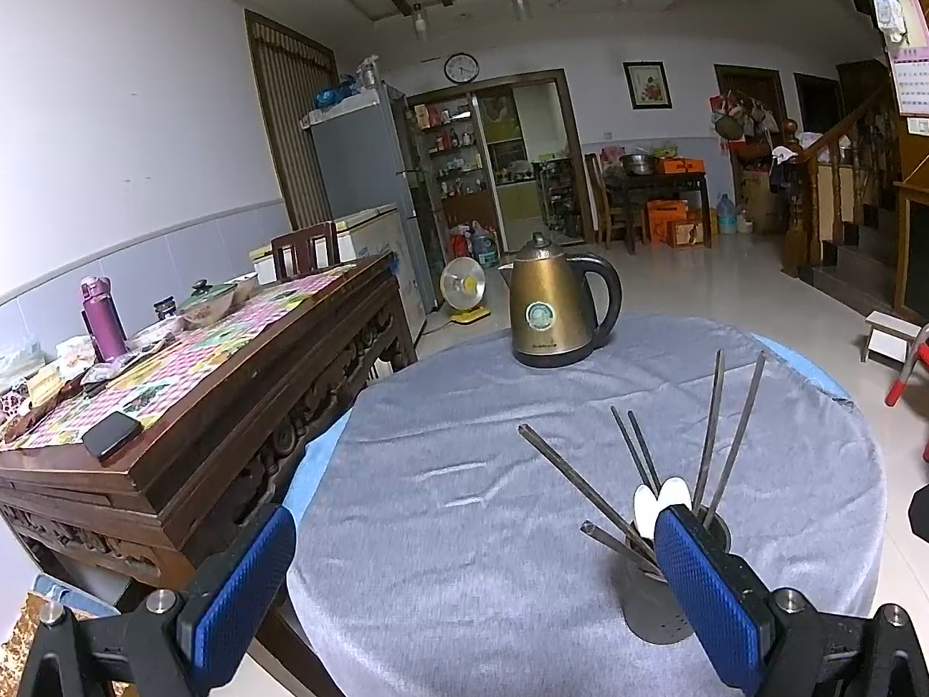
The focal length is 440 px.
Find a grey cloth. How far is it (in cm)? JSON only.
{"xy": [454, 598], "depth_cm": 39.9}
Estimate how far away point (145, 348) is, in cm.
75.5
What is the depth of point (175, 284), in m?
1.53
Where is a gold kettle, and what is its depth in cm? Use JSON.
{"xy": [557, 329], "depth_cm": 77.5}
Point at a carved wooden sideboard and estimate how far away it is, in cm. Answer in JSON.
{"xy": [150, 510], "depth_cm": 36.9}
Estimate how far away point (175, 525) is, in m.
0.39
